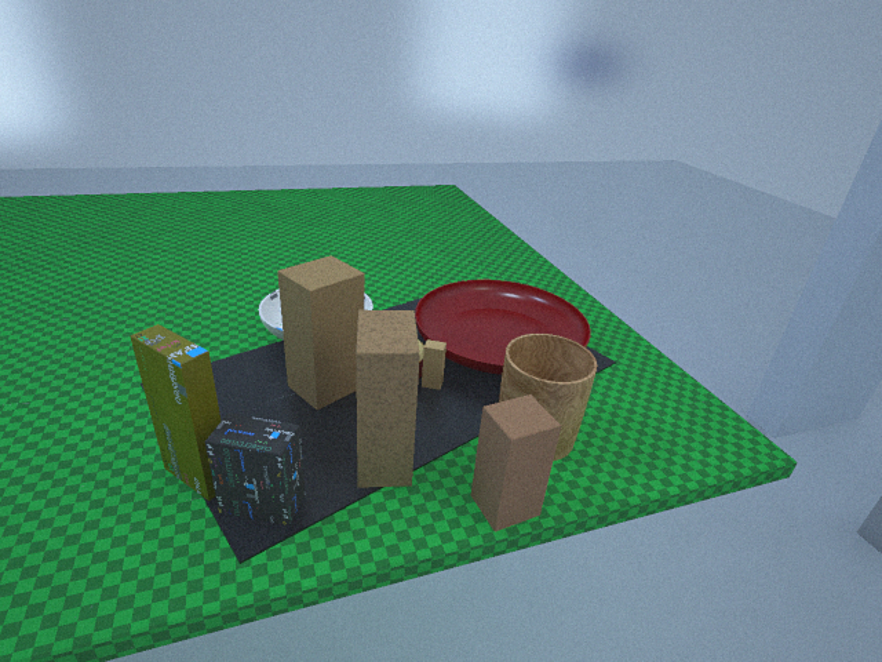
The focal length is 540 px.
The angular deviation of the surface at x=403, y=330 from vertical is 90 deg.
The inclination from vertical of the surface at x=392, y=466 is 0 deg.
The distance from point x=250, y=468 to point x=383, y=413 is 12.0 cm.
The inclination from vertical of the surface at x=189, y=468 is 0 deg.
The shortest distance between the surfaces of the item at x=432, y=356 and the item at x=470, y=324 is 2.0 cm.
